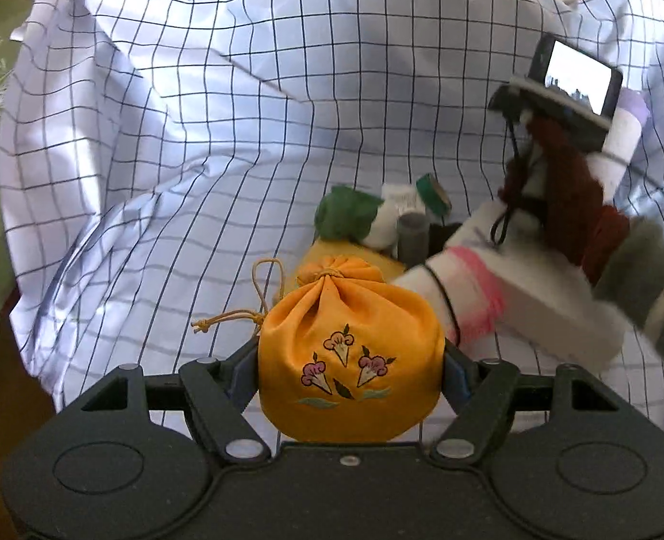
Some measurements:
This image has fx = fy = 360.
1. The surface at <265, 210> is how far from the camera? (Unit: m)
Close to 0.396 meters.
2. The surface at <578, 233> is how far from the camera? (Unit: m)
Close to 0.221 meters.
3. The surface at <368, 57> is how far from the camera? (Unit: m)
Close to 0.382 meters.
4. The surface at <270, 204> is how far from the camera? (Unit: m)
Close to 0.403 meters.
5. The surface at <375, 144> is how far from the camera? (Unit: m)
Close to 0.464 meters.
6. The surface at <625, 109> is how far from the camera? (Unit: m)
Close to 0.313 meters.
